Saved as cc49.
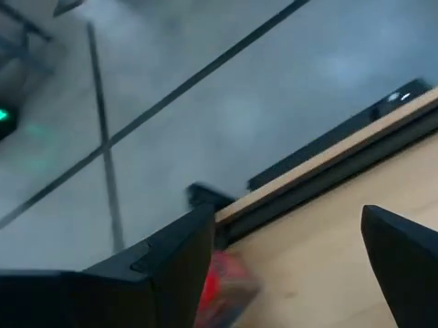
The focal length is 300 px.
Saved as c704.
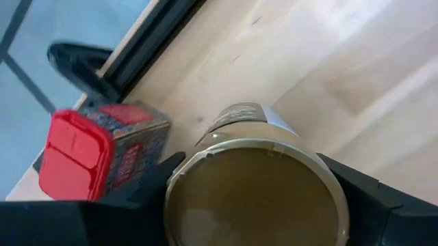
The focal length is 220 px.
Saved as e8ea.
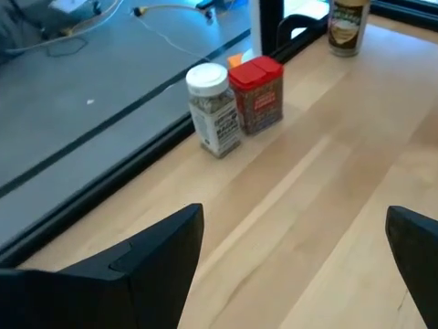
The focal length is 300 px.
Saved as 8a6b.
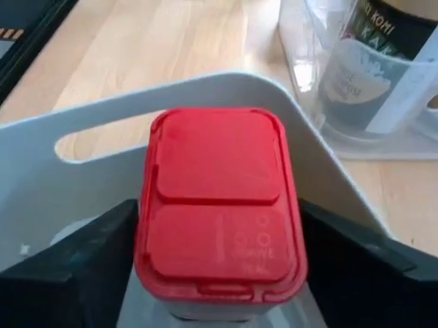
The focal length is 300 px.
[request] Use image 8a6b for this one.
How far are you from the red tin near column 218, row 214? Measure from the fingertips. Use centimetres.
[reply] 2.8 cm.
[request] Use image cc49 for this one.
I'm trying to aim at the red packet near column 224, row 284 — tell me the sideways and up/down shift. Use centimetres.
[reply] Left 3.2 cm and down 10.0 cm.
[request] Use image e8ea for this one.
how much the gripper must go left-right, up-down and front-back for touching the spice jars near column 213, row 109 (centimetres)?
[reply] Left 6.3 cm, up 0.4 cm and forward 23.1 cm.
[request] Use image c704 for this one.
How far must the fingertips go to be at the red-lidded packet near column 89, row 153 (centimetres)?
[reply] 9.2 cm.
